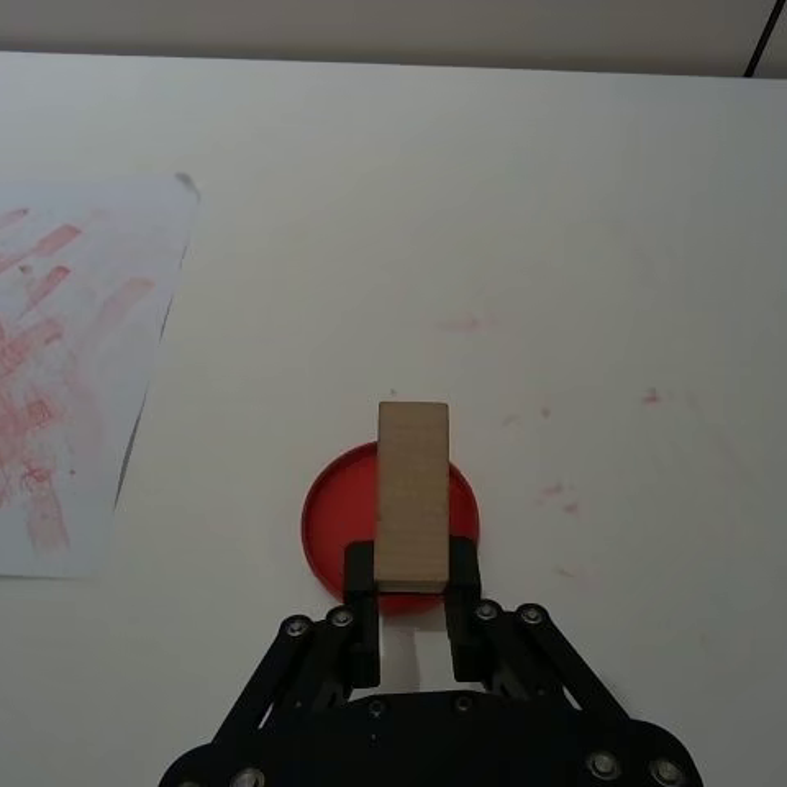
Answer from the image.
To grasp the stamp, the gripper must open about 19 millimetres.
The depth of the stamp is 163 millimetres.
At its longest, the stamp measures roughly 48 millimetres.
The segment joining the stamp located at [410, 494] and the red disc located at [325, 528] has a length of 78 millimetres.
